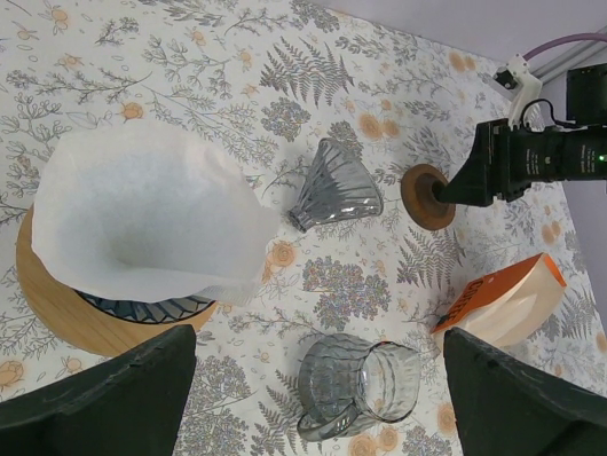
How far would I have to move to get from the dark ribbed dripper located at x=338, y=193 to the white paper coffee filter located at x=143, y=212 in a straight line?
~29.0 centimetres
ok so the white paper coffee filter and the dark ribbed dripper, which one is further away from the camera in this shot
The dark ribbed dripper
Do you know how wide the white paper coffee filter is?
~10.7 centimetres
